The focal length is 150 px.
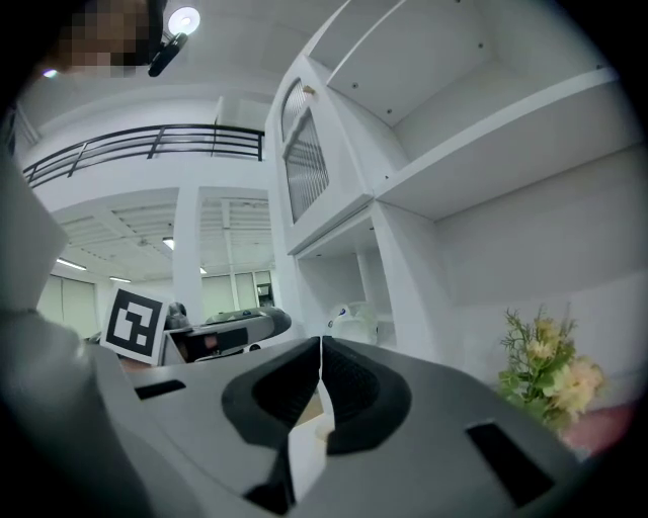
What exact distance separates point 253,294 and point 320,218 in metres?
5.938

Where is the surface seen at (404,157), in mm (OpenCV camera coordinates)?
(202, -259, 312)

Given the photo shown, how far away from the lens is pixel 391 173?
230 millimetres

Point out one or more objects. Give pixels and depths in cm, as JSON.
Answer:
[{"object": "pack", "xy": [351, 322], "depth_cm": 28.5}]

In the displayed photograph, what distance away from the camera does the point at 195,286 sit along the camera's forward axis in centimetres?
114.0

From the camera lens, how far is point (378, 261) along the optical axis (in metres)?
0.452

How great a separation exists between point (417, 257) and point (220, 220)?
8.879ft

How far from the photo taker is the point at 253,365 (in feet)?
0.210

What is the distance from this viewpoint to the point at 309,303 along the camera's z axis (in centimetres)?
38.7

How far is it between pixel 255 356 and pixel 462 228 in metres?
0.410

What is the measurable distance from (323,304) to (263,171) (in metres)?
1.875

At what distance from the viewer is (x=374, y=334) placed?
0.948 ft

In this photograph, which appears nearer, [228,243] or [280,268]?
[280,268]

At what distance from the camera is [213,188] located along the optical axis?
1335 mm

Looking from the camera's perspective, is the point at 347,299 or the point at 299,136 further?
the point at 347,299

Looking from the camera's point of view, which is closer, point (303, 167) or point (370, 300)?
point (303, 167)

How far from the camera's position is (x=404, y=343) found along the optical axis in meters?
0.164

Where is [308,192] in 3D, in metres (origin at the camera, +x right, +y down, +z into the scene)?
(-0.032, -0.143, 0.303)
